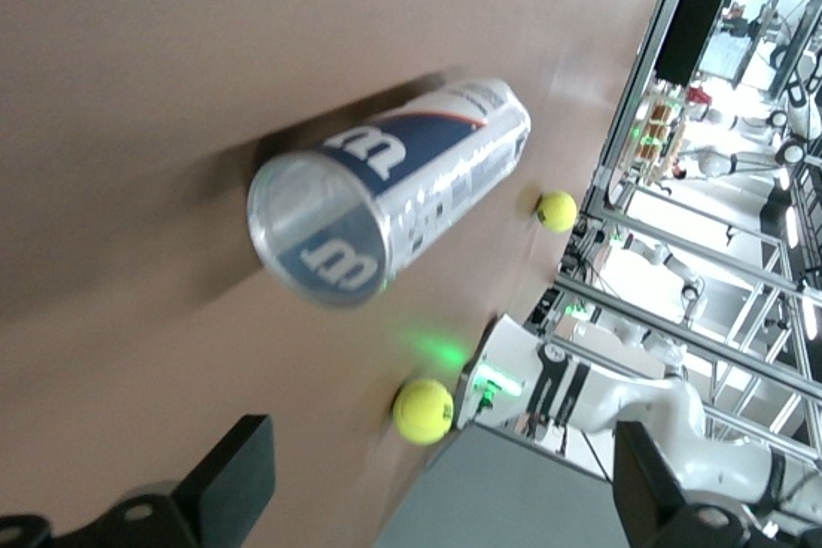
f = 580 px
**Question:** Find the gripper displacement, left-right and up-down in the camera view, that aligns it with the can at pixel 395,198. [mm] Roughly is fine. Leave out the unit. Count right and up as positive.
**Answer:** [-28, 69]

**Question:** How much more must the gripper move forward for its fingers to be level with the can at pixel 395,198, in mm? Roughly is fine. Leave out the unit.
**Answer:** 101

